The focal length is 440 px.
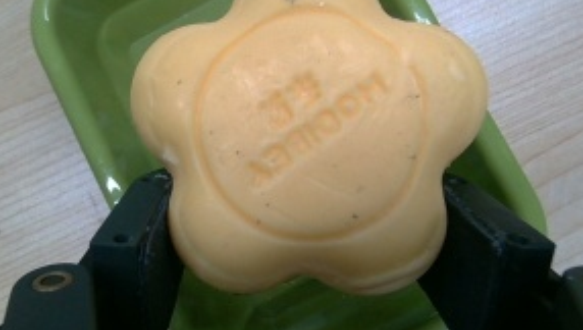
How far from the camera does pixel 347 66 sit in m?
0.063

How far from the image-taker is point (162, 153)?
67mm

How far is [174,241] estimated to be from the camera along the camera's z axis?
7.1 centimetres

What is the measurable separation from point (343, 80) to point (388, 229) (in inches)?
0.87

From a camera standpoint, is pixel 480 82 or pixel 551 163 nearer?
pixel 480 82

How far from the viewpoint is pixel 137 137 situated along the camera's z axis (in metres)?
0.116

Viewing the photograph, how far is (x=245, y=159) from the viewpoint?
63 millimetres

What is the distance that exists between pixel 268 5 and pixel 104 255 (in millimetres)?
44

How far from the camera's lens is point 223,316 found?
0.370ft

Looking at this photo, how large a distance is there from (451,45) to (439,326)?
0.065 metres

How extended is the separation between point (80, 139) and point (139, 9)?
47 mm

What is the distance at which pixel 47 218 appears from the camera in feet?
0.462

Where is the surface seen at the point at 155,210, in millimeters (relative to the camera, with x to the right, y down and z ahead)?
(-24, 8, 75)

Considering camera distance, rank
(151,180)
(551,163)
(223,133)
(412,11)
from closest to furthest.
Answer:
(223,133) → (151,180) → (412,11) → (551,163)

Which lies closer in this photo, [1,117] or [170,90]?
[170,90]

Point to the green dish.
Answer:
(74,11)

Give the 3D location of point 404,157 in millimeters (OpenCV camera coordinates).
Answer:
(16, -1, 65)

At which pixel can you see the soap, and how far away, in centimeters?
(310, 123), 6.3 centimeters

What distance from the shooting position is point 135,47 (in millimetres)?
131
